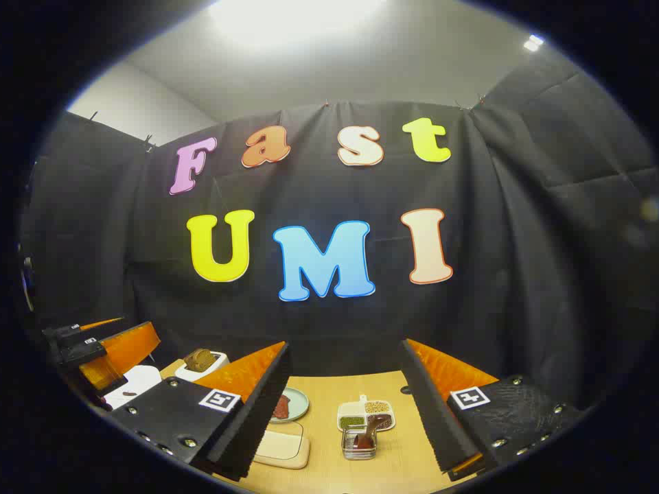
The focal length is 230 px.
Point (308, 300) sits 30 inches from the camera.
Seen from the camera, point (248, 278) lies at a depth of 31 inches.
The direct distance between point (222, 228) and point (164, 263) works out to 13 inches.
Point (284, 172) appears at a camera distance of 33 inches.
